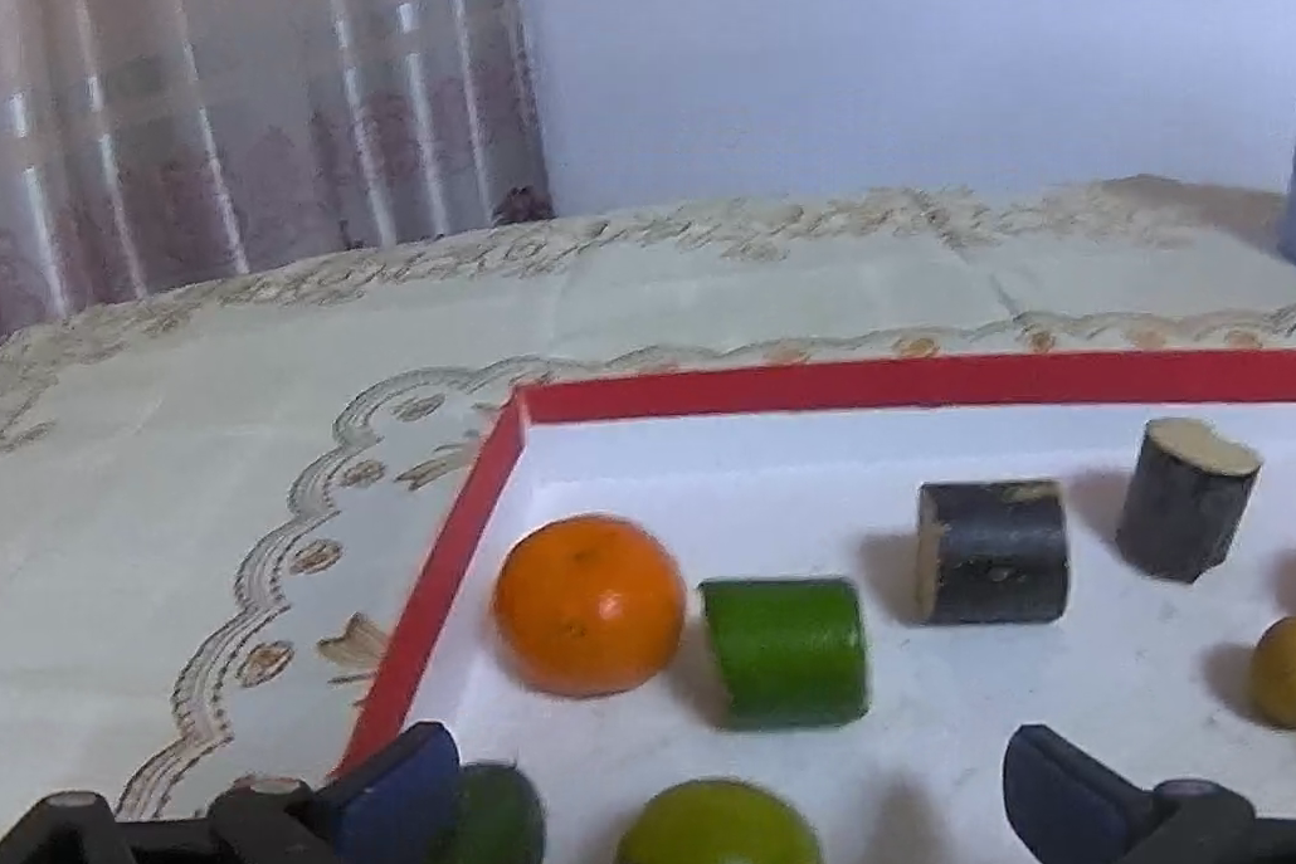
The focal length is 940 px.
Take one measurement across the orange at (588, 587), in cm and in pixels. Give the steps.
Real size ≈ 4.3 cm
Edges: (588, 515), (588, 697)
Size in pixels = 697 − 515 = 182 px
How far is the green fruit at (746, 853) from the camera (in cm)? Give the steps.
Real size ≈ 3.5 cm
Edges: (615, 853), (822, 853)
Size in pixels = 822 − 615 = 207 px
Depth = focal length × real size ÷ size in pixels = 940 × 3.5 ÷ 207 = 15.9 cm
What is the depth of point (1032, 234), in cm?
50.3
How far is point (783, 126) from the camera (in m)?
1.113
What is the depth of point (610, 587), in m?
0.204
